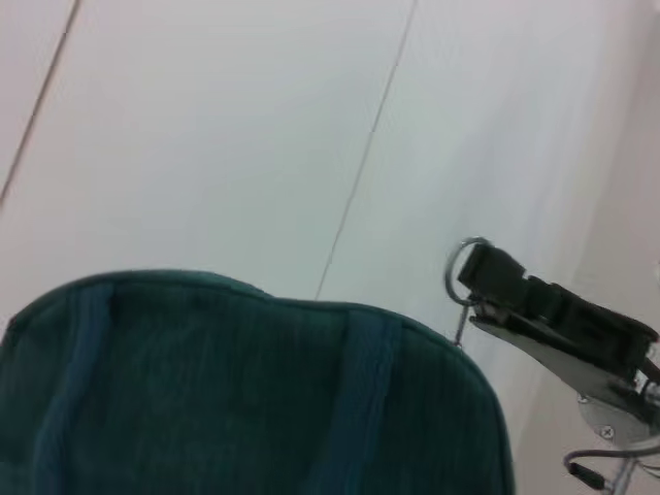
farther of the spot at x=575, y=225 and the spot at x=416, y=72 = the spot at x=575, y=225
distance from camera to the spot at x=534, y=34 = 97.1 cm
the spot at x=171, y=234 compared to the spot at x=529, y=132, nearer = the spot at x=171, y=234
